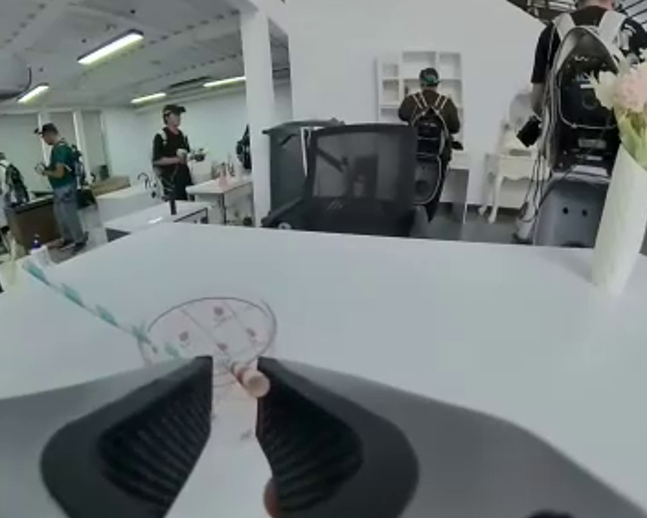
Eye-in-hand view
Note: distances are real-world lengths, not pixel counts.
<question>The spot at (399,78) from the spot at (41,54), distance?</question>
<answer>Roughly 4.98 m</answer>
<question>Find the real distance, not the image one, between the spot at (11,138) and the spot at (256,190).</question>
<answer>Roughly 5.75 m</answer>
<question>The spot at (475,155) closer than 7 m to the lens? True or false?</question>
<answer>True</answer>
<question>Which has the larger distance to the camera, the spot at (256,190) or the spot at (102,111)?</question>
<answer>The spot at (102,111)</answer>
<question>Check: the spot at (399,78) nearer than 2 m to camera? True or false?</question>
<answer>False</answer>
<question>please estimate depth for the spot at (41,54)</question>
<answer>Roughly 1.90 m</answer>
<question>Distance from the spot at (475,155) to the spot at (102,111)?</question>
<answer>Roughly 6.83 m</answer>
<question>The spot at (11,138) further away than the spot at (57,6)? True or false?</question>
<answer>True</answer>
